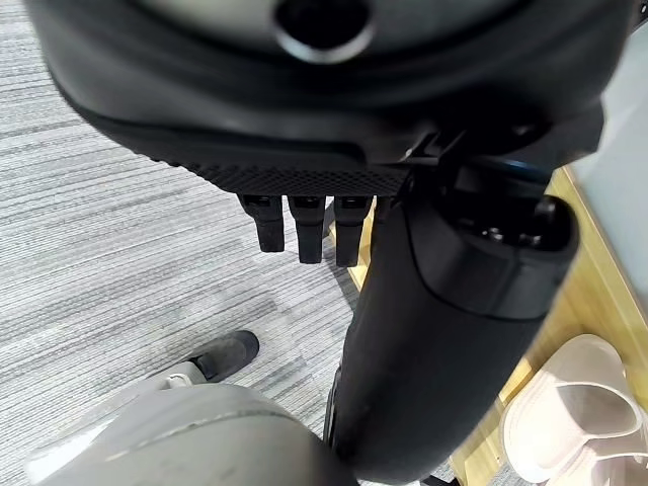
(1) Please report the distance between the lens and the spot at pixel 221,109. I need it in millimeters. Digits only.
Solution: 51
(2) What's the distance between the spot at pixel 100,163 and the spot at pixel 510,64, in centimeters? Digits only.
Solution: 66.4
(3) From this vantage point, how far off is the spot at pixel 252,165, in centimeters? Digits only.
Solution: 6.4
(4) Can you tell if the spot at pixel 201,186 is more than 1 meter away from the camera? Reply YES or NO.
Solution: NO
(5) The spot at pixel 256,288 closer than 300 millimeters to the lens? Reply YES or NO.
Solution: NO
